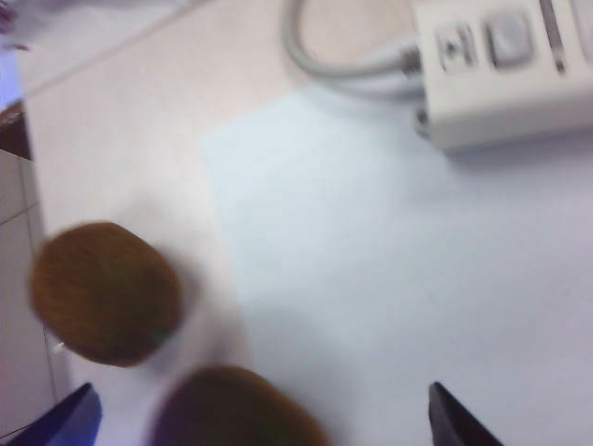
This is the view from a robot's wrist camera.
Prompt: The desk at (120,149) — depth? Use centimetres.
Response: 25.6 centimetres from the camera.

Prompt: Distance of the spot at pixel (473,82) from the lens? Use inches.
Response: It's roughly 6.3 inches from the lens.

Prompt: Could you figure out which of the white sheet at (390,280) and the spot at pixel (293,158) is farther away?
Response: The spot at pixel (293,158) lies farther out.

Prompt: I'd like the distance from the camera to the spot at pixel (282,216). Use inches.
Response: About 8.3 inches from the camera.

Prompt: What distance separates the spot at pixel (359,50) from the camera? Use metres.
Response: Around 0.218 metres.

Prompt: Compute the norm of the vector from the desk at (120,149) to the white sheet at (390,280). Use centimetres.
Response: The distance is about 17.6 centimetres.

